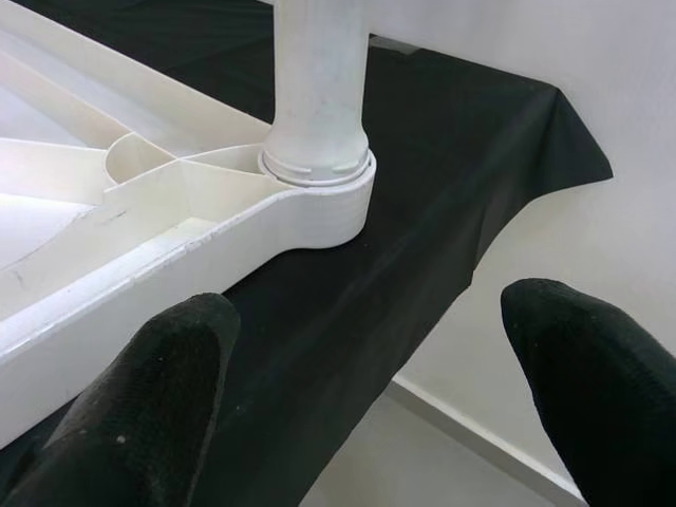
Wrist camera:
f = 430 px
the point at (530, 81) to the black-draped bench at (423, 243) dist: 28.5 cm.
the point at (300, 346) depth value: 17.9 cm.
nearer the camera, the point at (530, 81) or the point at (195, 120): The point at (195, 120).
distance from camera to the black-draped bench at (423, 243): 24.6 cm.
